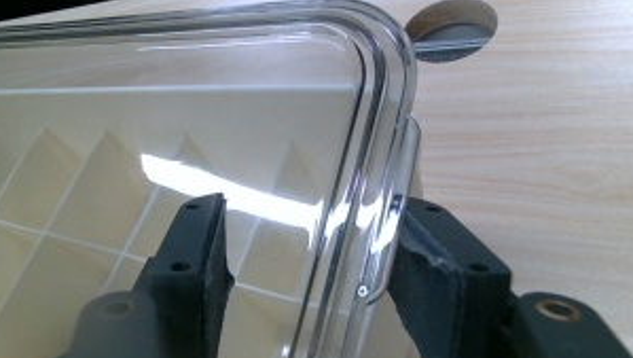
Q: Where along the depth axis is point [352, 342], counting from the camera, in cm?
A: Approximately 8.5 cm.
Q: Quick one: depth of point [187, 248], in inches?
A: Approximately 3.1 in.
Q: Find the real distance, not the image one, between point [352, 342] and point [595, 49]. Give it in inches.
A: Approximately 8.1 in.
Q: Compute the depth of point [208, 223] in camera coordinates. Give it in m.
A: Approximately 0.088 m.
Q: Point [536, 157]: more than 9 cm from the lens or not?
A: Yes.
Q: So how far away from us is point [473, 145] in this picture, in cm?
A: Approximately 22.0 cm.
